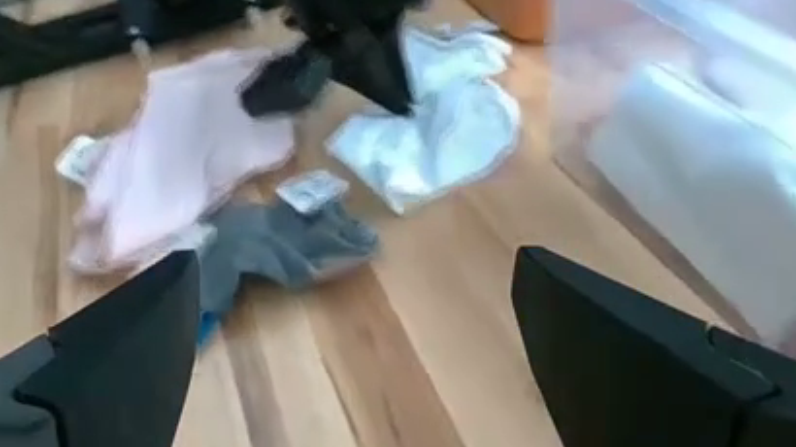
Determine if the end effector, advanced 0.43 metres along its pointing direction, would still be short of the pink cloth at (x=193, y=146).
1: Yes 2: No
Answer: 2
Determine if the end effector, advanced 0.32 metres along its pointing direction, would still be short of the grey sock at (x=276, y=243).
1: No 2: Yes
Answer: 1
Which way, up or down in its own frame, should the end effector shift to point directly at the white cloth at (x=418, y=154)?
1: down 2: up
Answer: 1
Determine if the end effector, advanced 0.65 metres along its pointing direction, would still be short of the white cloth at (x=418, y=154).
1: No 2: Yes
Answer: 1
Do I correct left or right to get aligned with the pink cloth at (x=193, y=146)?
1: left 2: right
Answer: 1
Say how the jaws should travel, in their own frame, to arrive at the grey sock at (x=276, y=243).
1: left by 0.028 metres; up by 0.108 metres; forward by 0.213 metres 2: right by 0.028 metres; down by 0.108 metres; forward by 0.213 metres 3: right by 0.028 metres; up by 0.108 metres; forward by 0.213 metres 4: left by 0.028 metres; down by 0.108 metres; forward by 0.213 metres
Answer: 4
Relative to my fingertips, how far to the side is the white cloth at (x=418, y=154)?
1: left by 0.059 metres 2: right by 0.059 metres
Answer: 2
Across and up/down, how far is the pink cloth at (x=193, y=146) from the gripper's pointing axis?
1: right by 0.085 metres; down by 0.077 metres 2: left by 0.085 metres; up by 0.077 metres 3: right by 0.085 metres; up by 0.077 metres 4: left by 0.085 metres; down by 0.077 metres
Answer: 4
